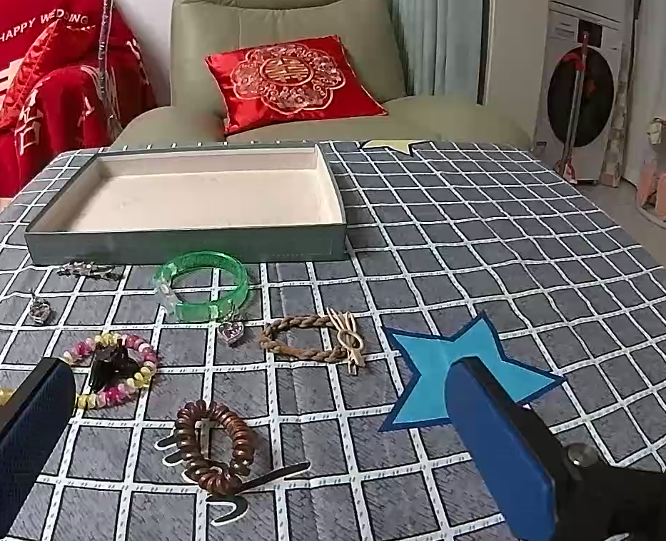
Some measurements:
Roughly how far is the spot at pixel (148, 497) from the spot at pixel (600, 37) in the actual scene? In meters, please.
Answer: 2.29 meters
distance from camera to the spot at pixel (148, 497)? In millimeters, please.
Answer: 187 millimeters
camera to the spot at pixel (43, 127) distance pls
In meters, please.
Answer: 0.85 meters
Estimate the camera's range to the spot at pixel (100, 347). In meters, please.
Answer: 0.26 meters
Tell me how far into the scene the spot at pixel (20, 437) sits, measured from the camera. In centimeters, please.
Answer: 7 centimeters
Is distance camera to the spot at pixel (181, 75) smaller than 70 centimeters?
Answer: No
